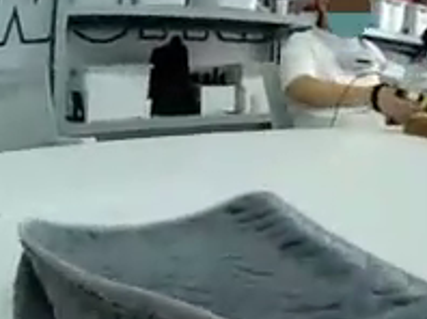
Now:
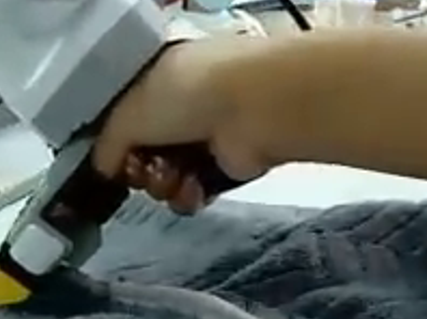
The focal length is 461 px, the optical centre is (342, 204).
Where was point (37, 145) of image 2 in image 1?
[138, 92]
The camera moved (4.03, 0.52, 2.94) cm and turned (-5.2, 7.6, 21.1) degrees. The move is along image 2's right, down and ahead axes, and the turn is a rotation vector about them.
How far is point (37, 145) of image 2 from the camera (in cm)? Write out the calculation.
In image 1: (138, 92)
Lens distortion: too large to triangulate
Depth by eye ~ 196.3 cm
